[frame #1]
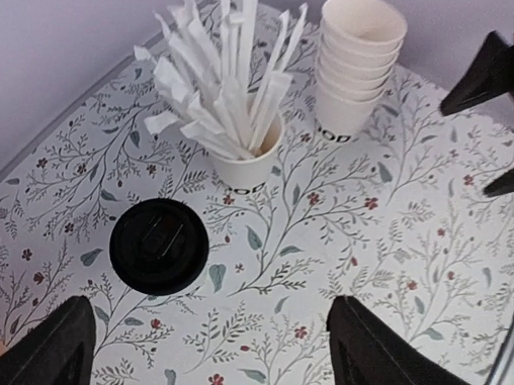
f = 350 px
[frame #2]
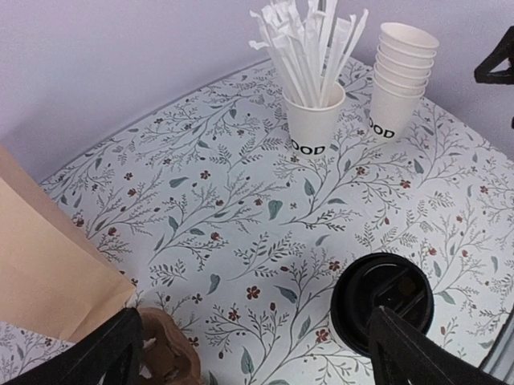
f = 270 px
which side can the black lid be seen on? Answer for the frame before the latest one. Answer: Left
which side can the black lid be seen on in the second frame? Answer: Right
